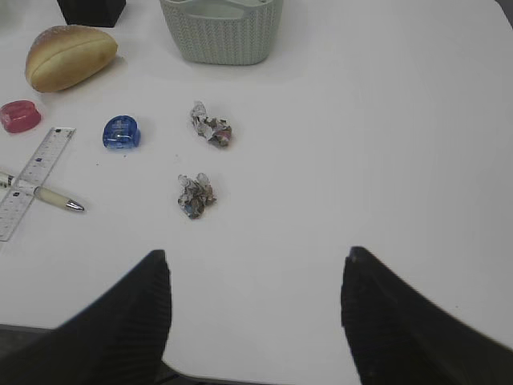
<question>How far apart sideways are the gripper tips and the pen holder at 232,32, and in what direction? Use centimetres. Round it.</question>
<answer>Compared with the fingertips, the pen holder at 232,32 sits off to the side by 2 centimetres to the left.</answer>
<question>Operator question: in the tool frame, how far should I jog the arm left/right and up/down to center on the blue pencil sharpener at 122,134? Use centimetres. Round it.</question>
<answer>To center the blue pencil sharpener at 122,134 on the tool axis, the gripper moves 14 centimetres to the left and 6 centimetres down.</answer>
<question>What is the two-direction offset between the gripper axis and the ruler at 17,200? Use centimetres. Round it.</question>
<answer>The in-plane displacement from the gripper axis to the ruler at 17,200 amounts to 23 centimetres to the left and 11 centimetres down.</answer>
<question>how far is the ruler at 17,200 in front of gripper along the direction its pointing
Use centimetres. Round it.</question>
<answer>The approach-axis offset between the TCP and the ruler at 17,200 is 26 centimetres.</answer>
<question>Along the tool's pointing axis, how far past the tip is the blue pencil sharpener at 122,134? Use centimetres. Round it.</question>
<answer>The blue pencil sharpener at 122,134 lies ahead of the gripper tips, along the gripper axis, by 32 centimetres.</answer>
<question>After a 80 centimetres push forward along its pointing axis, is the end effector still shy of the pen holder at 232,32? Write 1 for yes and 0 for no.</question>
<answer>0</answer>
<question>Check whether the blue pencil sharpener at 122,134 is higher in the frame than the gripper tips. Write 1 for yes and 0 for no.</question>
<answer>1.</answer>
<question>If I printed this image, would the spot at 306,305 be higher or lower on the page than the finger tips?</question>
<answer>The spot at 306,305 is lower in the image.</answer>
